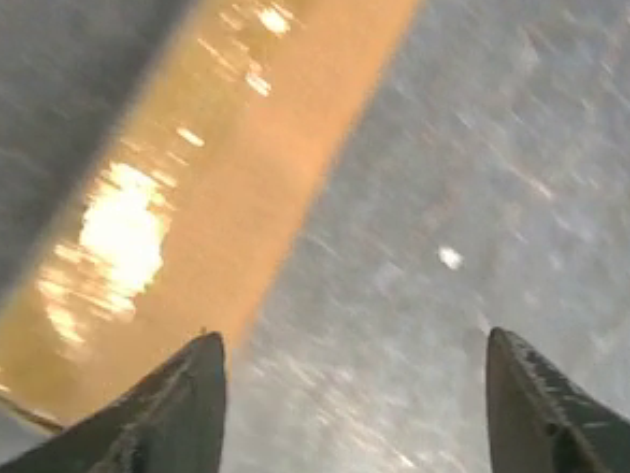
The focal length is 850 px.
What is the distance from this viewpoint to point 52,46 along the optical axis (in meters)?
0.31

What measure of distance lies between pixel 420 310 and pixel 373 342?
0.080 ft

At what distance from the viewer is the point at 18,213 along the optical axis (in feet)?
0.96

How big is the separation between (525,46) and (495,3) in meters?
0.02

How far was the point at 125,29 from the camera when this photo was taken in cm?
31.7

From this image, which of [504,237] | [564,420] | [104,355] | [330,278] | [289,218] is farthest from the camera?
[504,237]

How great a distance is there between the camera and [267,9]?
0.757 ft

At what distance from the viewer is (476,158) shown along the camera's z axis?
35.5cm

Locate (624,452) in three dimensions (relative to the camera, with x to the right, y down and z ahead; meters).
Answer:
(0.034, 0.024, 0.090)

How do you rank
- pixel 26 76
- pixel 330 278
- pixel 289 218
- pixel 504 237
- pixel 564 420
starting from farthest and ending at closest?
pixel 504 237 → pixel 330 278 → pixel 26 76 → pixel 289 218 → pixel 564 420

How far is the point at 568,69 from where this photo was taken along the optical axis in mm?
380

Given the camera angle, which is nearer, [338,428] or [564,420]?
[564,420]

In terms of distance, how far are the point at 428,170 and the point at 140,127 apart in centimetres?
16.1

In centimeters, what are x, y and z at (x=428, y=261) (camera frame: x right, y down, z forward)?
(4.6, 1.0, 33.9)

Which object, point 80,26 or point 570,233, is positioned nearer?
point 80,26

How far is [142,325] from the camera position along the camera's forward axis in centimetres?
20.5

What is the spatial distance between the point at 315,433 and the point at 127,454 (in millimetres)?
225

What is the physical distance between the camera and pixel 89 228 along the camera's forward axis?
0.20 meters

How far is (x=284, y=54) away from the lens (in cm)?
23.0

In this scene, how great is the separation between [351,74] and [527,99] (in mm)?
157

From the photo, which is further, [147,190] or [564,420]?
[147,190]

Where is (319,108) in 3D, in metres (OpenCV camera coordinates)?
(0.001, -0.035, 0.232)

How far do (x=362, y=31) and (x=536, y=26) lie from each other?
16.7 centimetres
